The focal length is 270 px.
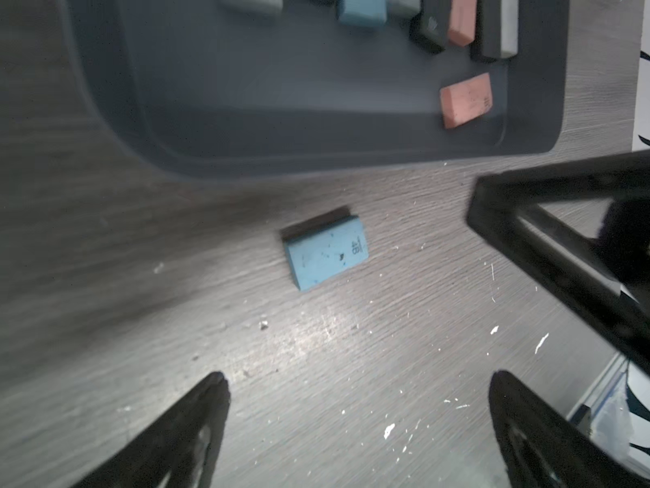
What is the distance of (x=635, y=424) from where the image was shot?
0.510 meters

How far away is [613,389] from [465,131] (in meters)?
0.616

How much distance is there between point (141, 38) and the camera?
0.350ft

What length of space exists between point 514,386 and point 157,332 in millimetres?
137

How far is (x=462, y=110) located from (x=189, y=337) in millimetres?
202

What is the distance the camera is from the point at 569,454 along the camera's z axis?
57mm

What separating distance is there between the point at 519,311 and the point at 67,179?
0.353 meters

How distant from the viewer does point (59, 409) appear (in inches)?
4.56

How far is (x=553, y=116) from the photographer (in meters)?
0.183

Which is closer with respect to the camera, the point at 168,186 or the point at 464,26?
the point at 168,186

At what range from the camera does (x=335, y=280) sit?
16.2cm

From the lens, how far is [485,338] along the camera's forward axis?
0.247 meters

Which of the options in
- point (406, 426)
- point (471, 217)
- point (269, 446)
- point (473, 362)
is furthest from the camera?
point (473, 362)

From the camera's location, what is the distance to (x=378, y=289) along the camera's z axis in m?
0.178

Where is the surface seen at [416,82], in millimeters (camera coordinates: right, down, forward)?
(59, -96, 165)

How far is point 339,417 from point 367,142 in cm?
16.2

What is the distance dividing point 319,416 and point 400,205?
134 millimetres

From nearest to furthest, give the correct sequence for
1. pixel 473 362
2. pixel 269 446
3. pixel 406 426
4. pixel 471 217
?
pixel 471 217
pixel 269 446
pixel 406 426
pixel 473 362

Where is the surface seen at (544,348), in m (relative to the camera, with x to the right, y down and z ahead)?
(0.272, 0.121, 0.311)

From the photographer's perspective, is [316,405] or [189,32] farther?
[316,405]

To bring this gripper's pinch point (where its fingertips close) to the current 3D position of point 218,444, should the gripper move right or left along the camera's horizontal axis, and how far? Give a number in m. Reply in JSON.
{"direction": "left", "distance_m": 0.046}

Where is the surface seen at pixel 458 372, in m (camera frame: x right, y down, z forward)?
(0.120, 0.107, 0.233)

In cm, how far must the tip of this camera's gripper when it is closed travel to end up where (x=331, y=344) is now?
7.2

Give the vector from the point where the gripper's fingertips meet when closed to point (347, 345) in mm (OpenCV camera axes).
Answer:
(4, 12, 77)

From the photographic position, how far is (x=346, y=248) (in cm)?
15.0

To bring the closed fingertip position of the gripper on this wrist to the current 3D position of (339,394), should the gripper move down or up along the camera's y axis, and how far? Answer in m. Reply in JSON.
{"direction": "down", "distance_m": 0.041}

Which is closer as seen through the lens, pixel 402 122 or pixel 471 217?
pixel 471 217
